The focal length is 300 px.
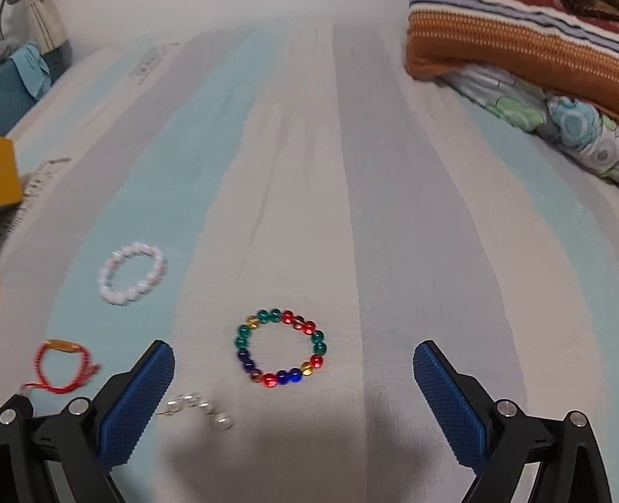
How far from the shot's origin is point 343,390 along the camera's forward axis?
0.637ft

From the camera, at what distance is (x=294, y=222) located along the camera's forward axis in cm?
29.3

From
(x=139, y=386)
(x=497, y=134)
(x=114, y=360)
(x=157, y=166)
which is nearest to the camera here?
(x=139, y=386)

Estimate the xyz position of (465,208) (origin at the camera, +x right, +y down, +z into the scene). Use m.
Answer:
(0.187, -0.052, 0.320)

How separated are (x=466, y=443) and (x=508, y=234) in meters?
0.314

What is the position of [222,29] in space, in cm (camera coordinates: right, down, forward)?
(-27.7, -74.4, 75.8)

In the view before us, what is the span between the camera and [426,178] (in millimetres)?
353

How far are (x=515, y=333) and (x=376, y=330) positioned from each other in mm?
141

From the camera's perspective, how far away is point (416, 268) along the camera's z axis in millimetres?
263

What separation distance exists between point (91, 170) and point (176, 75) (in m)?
0.381

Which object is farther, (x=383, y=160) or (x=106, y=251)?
(x=383, y=160)

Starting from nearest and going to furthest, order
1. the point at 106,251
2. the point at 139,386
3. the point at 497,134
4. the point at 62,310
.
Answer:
1. the point at 139,386
2. the point at 62,310
3. the point at 106,251
4. the point at 497,134

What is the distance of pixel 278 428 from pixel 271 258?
144mm

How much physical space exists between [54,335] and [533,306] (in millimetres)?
475

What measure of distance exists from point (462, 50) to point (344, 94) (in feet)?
1.004

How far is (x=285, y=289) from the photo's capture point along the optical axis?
0.801ft

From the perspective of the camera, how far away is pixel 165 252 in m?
0.264

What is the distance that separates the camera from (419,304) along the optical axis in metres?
0.239

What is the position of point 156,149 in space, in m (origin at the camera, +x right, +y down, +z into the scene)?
(-0.227, -0.155, 0.384)

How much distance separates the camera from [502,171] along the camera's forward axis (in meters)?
0.386

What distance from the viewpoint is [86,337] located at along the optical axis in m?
0.200

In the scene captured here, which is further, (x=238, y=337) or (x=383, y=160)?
(x=383, y=160)

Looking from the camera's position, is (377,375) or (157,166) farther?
(157,166)
